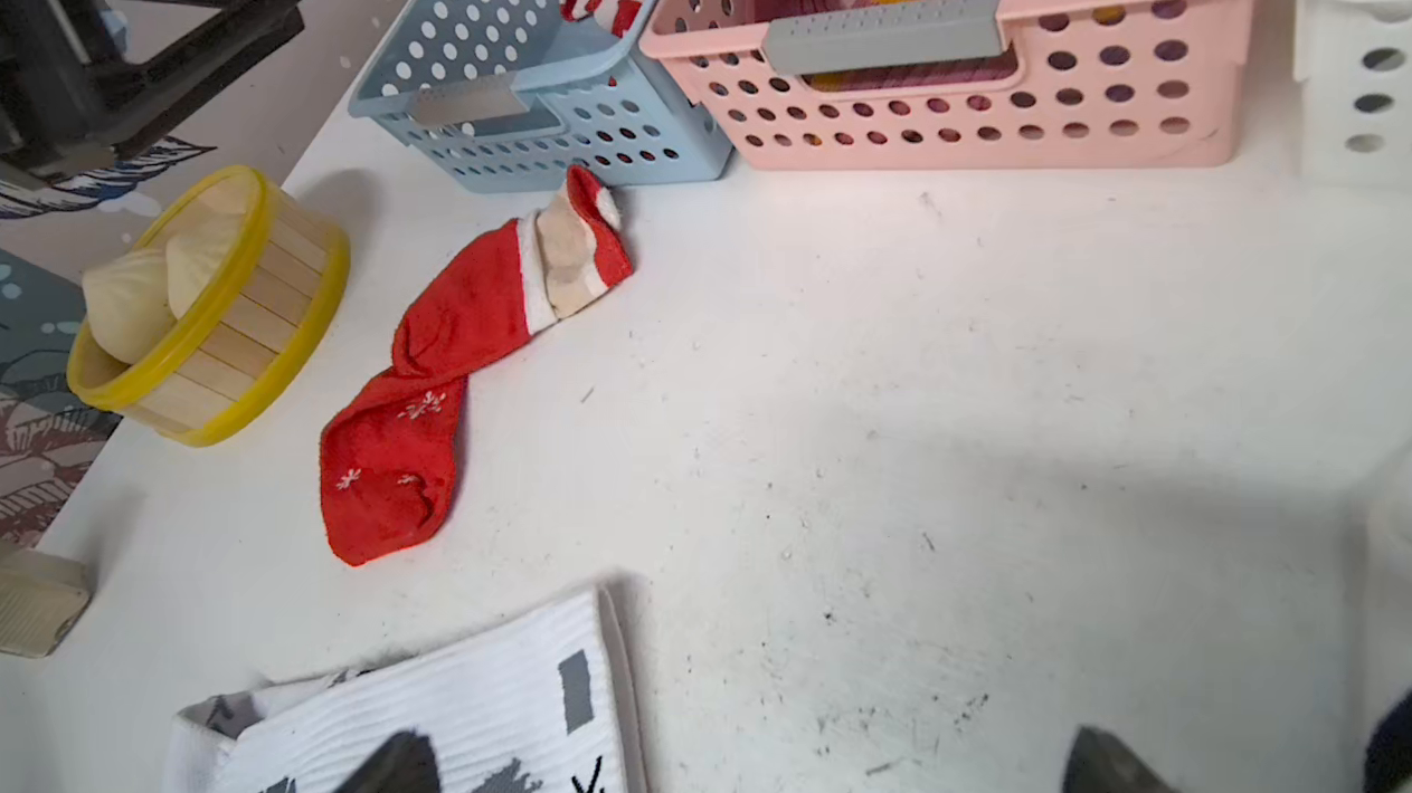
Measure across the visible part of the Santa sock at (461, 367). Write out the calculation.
Real span ≈ 20.9 cm
Endpoints: (330, 543), (600, 183)
Apparent span = sqrt((600 - 330)^2 + (543 - 183)^2) = 450 px
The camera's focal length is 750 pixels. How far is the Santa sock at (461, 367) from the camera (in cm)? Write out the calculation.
Distance from the camera = focal length * real span / apparent span = 750 * 20.9 / 450 = 34.8 cm
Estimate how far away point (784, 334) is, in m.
0.302
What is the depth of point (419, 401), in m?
0.386
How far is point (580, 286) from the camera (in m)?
0.361
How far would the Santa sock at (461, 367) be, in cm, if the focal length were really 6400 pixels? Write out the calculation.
Distance from the camera = focal length * real span / apparent span = 6400 * 20.9 / 450 = 297.2 cm
